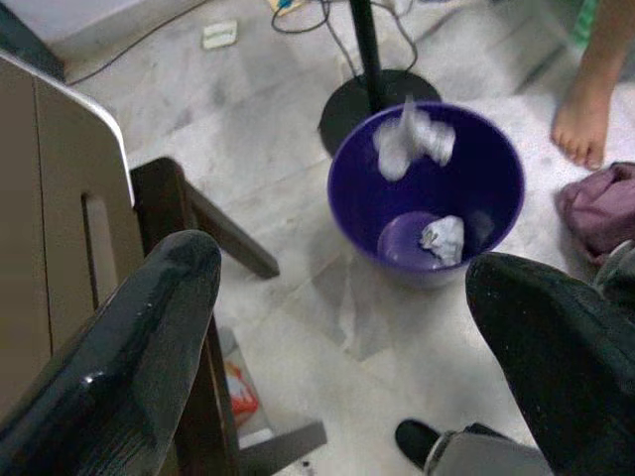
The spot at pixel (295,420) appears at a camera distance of 759 millimeters.
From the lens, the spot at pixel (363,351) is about 778 millimeters away.
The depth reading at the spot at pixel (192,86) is 1103 millimeters.
